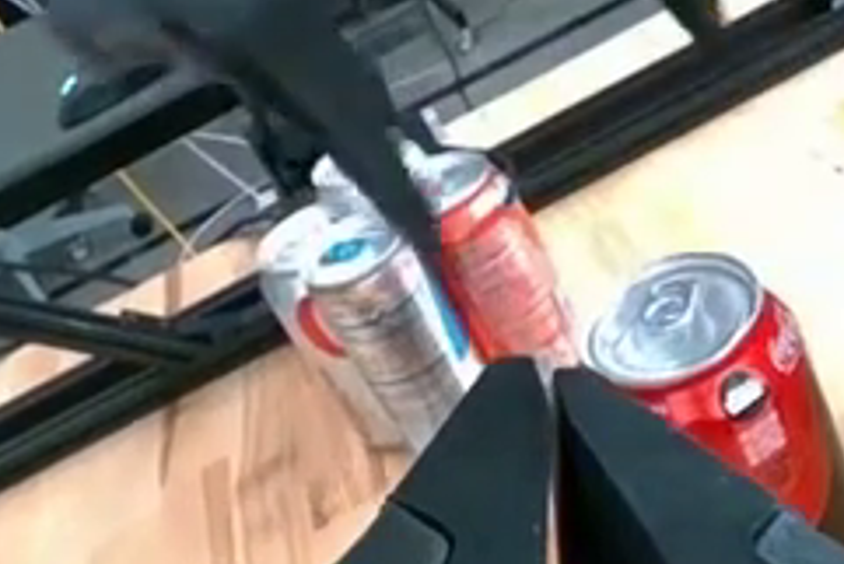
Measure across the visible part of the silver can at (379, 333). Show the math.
Actual size ≈ 4.9 cm
Edge pixels: (348, 357), (435, 292)
Size in pixels = √((435 − 348)² + (357 − 292)²) = 109 px
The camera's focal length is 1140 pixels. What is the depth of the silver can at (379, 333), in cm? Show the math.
Depth = focal length × actual size ÷ size in pixels = 1140 × 4.9 ÷ 109 = 51.2 cm
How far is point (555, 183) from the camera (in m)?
0.74
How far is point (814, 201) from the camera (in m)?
0.62
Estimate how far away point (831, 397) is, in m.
0.50
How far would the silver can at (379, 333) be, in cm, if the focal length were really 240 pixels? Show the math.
Depth = focal length × actual size ÷ size in pixels = 240 × 4.9 ÷ 109 = 10.8 cm
